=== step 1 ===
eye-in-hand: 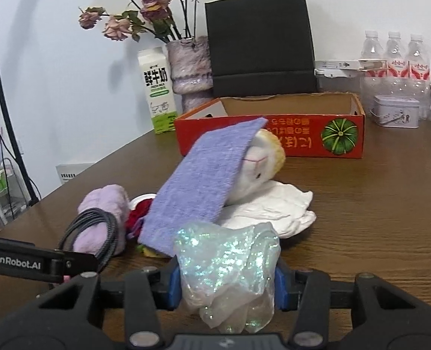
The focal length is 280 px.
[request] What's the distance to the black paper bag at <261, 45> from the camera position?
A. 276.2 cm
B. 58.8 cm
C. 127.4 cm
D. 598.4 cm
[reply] B.
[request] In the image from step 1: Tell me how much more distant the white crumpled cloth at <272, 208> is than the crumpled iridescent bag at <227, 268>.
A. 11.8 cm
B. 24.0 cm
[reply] A.
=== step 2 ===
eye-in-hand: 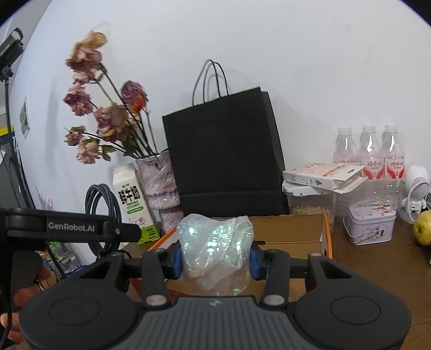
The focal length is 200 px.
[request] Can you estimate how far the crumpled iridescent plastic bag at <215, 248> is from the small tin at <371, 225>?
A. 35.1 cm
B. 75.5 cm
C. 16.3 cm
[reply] A.
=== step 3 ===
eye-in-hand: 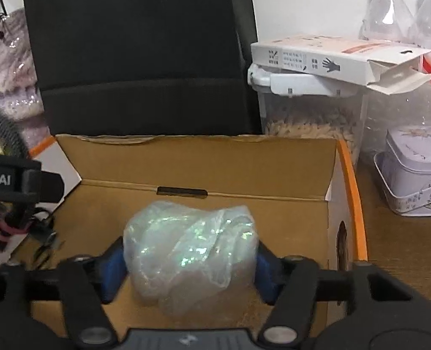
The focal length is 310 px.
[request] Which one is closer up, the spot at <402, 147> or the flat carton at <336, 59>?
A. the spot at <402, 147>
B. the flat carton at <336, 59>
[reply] B.
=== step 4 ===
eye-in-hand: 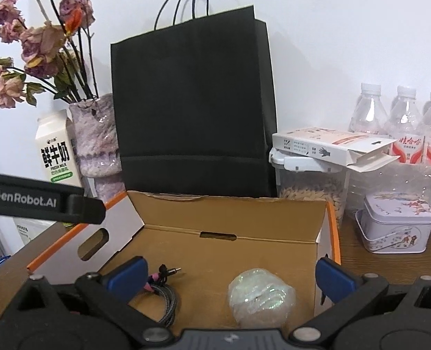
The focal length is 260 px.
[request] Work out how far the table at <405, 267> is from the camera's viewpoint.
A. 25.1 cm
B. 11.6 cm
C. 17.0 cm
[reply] A.
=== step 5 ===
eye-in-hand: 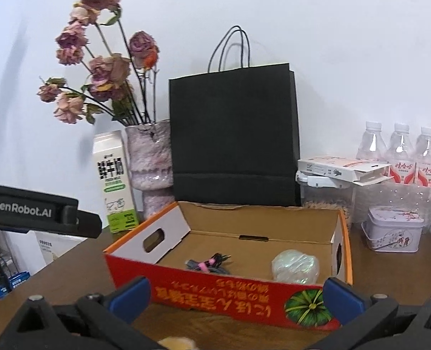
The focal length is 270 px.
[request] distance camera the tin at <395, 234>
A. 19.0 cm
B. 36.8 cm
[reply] B.
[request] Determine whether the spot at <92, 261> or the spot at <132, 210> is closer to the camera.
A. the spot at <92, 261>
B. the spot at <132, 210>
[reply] A.
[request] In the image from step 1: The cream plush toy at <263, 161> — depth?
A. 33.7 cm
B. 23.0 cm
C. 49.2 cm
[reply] B.
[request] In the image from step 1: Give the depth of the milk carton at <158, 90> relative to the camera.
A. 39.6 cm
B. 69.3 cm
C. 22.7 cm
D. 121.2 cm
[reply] B.
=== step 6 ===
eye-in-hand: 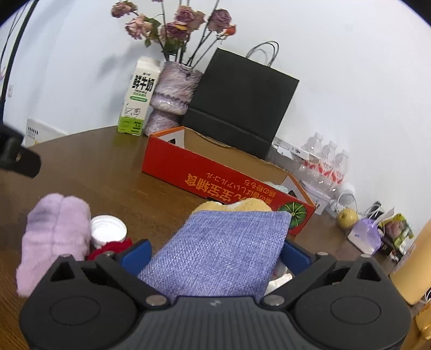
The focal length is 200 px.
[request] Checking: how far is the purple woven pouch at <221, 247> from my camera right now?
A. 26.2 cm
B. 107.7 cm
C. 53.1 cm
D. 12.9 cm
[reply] D.
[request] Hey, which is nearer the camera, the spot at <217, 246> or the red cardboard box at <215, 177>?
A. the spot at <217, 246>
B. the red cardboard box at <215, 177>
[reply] A.
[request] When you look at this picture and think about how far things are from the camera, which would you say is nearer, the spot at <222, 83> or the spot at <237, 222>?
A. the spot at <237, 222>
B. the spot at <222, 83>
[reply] A.
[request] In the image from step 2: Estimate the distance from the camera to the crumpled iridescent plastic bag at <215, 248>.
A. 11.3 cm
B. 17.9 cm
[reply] A.
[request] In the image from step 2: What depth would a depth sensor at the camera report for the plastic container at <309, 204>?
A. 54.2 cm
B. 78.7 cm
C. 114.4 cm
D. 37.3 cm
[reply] D.
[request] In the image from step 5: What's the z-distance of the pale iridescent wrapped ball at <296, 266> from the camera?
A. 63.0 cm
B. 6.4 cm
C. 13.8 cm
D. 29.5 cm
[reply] D.
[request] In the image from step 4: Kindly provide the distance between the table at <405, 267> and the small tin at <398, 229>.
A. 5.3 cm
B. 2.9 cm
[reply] A.
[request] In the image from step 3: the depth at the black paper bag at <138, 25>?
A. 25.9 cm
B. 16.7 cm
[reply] A.
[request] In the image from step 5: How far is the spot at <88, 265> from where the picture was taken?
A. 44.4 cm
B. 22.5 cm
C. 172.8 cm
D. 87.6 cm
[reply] A.
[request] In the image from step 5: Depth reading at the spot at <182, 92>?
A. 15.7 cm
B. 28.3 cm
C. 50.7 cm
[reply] C.
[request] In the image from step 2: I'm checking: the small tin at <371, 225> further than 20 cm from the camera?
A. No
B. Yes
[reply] B.
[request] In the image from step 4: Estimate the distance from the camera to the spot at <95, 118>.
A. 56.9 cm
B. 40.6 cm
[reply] B.
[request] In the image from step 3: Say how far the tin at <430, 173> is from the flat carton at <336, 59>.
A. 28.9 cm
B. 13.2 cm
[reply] B.
